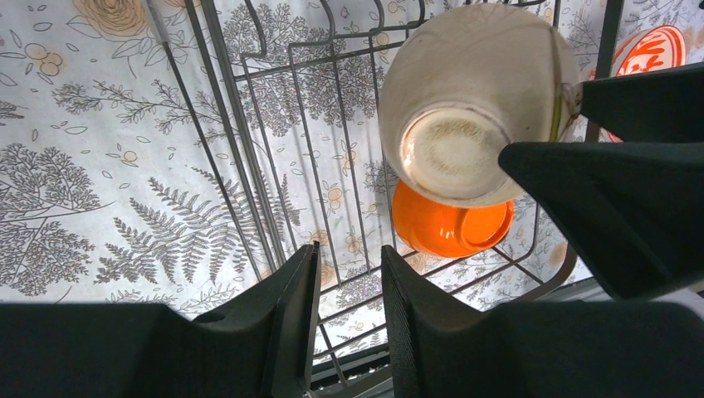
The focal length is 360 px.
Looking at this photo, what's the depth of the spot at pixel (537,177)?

Approx. 15.4 cm.

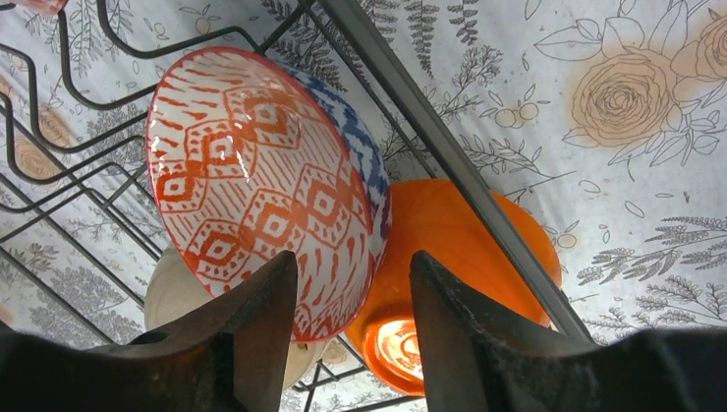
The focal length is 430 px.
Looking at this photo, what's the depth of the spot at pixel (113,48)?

Approx. 23.5 cm.

